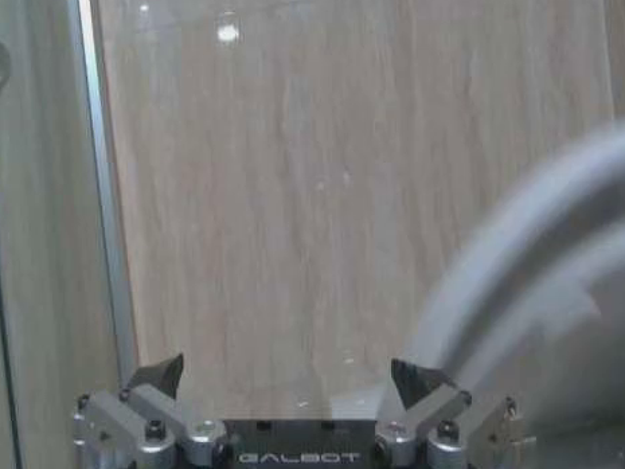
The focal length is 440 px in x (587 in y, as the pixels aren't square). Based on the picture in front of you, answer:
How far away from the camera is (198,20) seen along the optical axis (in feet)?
2.967

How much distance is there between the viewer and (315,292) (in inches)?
35.95

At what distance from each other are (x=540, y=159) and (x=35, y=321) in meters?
0.989

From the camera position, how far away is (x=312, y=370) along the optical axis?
90.4 cm

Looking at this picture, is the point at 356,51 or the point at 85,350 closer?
the point at 85,350

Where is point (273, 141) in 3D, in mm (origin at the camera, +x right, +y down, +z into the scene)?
(-87, -147, 916)

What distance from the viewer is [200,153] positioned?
0.901 metres

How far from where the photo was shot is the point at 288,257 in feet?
2.982

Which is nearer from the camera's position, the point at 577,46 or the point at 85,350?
the point at 85,350

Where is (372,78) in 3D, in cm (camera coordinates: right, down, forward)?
(12.4, -25.0, 94.4)

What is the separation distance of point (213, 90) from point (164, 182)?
178mm

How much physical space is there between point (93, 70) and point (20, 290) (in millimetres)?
445

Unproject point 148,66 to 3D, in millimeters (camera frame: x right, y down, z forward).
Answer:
(-353, -269, 895)

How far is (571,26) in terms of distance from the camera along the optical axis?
3.244ft

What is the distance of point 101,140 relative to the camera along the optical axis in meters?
0.840

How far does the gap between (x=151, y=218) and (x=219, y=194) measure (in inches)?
5.88

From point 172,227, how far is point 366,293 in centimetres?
41.9

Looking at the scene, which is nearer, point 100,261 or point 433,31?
point 100,261

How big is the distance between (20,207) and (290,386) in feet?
1.835

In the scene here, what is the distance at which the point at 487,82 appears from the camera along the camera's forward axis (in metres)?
0.974

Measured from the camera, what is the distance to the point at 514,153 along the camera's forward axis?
98.1cm
